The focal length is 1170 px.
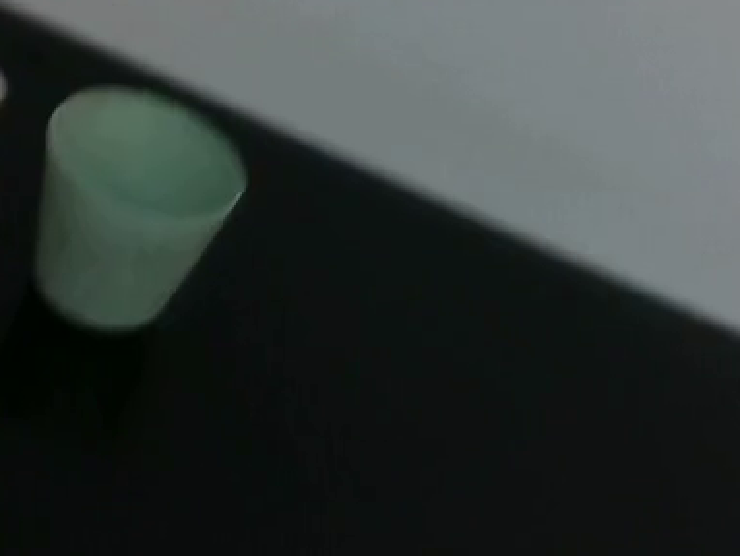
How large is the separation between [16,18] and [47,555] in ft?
1.25

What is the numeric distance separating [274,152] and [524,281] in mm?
180

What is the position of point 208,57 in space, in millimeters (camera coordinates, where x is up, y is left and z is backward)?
(145, 106, -772)

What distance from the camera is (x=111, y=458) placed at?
20.37 inches

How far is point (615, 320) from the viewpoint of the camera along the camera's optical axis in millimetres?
771

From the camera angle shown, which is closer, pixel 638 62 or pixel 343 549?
pixel 343 549

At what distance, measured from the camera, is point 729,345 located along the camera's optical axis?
811 millimetres

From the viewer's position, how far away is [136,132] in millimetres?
571

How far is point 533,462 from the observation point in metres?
0.64

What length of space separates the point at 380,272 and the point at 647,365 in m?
0.19

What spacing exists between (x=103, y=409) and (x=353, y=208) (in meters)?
0.25

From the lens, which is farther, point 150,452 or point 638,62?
point 638,62

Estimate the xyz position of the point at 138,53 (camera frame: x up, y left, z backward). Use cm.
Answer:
(14.8, 15.2, -77.5)

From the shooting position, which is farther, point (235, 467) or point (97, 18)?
point (97, 18)

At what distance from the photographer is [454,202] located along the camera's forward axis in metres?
0.81

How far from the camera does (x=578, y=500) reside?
0.63m

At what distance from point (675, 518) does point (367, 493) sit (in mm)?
198

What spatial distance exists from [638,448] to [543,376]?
0.225 feet

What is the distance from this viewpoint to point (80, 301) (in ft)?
1.81

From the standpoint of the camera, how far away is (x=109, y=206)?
49.7 cm

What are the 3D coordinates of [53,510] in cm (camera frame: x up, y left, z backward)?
(-9.8, 13.3, -48.6)
